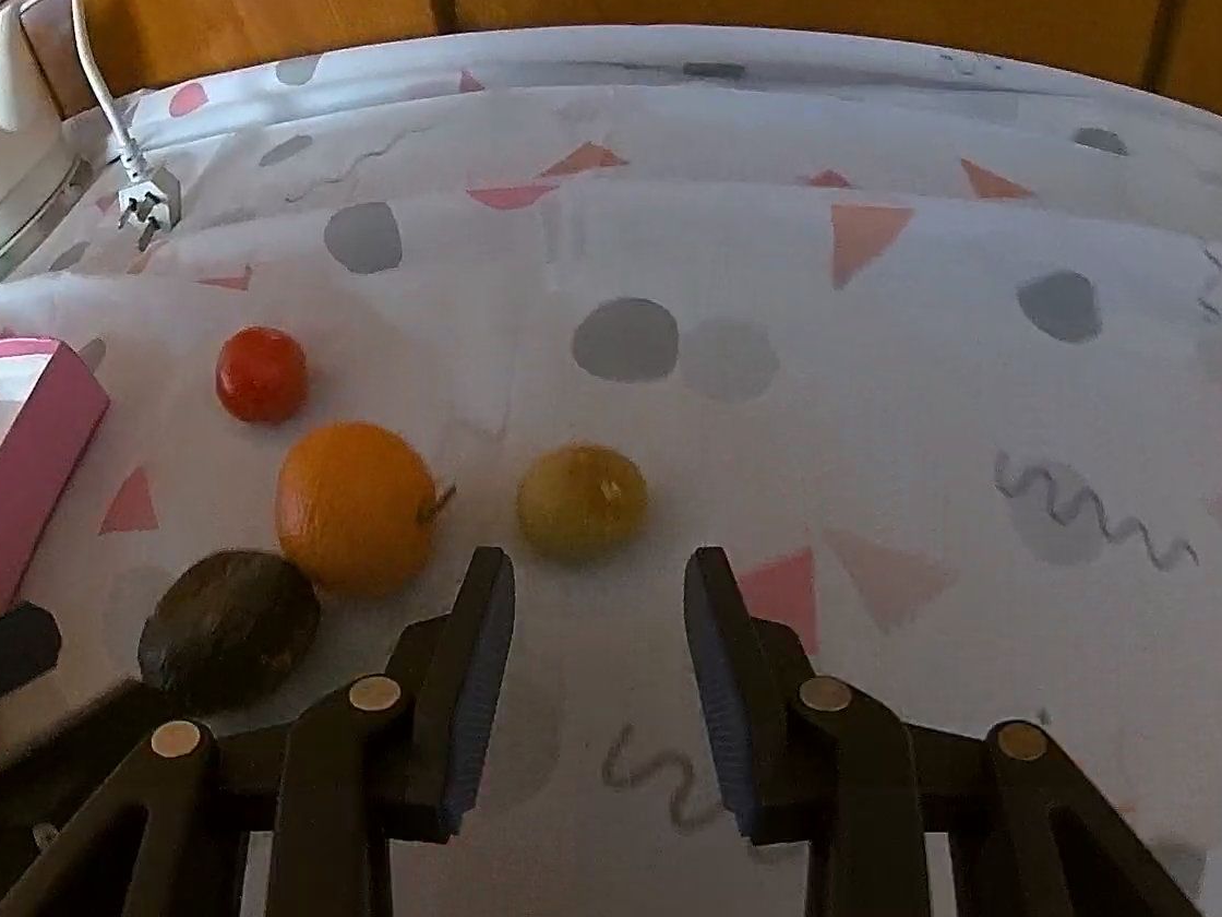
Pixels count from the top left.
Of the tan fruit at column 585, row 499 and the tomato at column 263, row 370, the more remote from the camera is the tomato.
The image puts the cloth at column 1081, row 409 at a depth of 15.5 cm.
